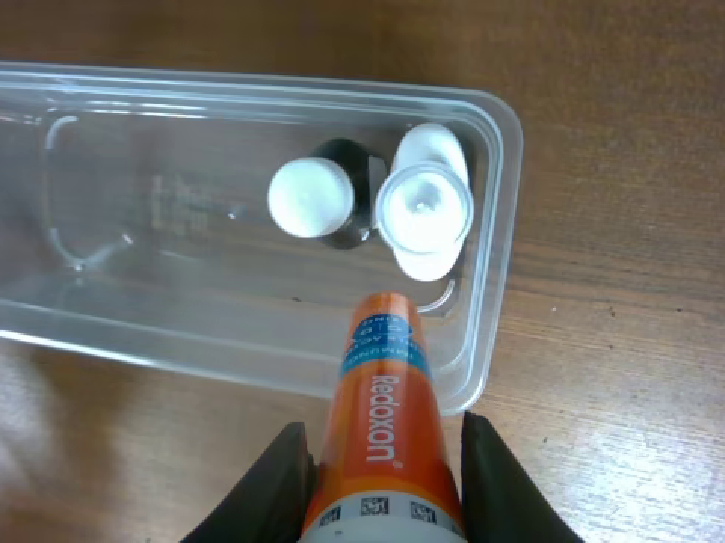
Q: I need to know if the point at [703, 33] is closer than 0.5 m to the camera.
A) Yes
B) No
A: A
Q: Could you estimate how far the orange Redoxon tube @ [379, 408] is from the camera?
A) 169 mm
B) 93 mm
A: B
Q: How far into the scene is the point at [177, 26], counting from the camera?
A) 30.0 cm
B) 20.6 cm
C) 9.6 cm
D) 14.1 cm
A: A
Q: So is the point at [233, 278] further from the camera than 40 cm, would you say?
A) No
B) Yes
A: A
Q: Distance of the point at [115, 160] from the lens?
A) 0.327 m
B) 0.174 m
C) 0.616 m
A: A
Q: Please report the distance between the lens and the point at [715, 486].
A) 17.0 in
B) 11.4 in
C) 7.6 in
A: B
